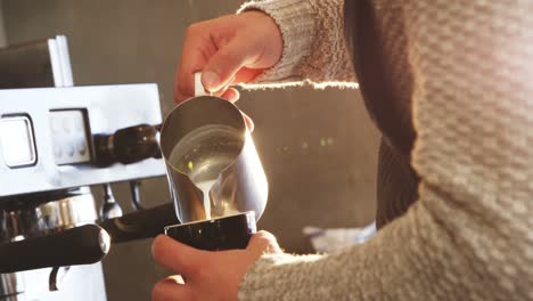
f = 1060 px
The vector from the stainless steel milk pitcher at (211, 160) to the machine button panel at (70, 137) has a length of 0.199 m.
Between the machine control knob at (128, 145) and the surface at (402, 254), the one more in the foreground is the surface at (402, 254).
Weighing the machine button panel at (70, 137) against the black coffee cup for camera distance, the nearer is the black coffee cup.
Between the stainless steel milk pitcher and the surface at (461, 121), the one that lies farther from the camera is the stainless steel milk pitcher.
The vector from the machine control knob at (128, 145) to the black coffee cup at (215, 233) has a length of 0.314 m.
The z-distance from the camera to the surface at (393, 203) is 0.974 m.
